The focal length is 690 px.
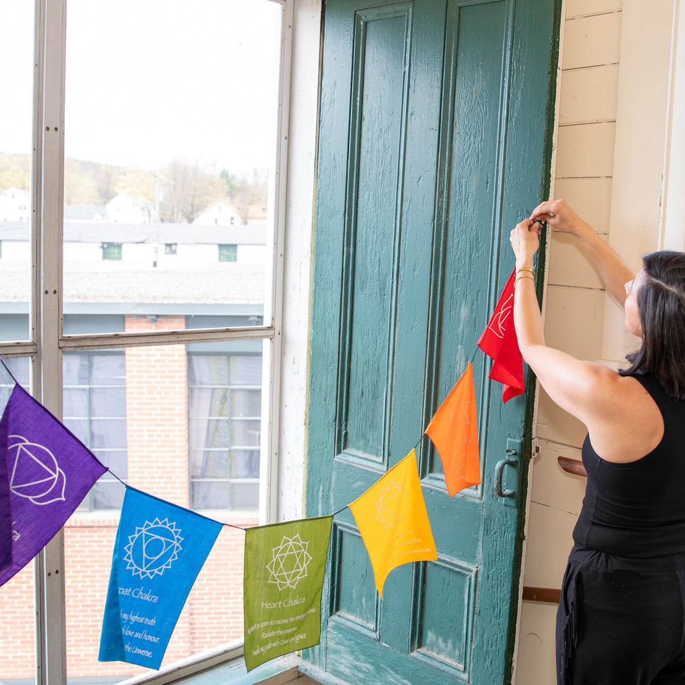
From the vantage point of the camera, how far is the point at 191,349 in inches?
88.0

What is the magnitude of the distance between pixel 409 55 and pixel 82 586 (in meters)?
1.82

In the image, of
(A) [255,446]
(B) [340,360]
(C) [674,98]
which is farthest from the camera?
(A) [255,446]

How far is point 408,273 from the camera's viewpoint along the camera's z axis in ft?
6.24

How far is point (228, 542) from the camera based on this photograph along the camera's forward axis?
115 inches

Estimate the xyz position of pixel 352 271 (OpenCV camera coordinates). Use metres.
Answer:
(0.03, -0.21, 2.05)

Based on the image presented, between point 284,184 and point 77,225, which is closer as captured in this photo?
point 77,225

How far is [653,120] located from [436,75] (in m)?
0.55

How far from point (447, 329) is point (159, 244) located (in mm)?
887

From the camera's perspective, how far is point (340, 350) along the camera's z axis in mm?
2073

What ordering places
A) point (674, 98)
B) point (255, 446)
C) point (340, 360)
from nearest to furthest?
point (674, 98) → point (340, 360) → point (255, 446)

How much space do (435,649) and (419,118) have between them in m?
1.45

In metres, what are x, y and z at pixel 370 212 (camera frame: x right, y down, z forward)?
(0.08, -0.37, 1.98)

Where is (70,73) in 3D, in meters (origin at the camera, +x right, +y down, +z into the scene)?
(-0.70, -0.70, 1.78)

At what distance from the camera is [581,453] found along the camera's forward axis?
5.69 feet

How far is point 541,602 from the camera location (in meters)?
1.90

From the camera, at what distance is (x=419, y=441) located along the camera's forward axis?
1835 millimetres

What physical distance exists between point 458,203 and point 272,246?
2.36ft

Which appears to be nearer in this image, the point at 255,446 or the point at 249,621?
the point at 249,621

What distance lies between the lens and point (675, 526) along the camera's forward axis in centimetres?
137

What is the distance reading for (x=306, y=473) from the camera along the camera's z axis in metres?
2.22

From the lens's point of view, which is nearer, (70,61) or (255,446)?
(70,61)

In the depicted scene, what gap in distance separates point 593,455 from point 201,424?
59.9 inches
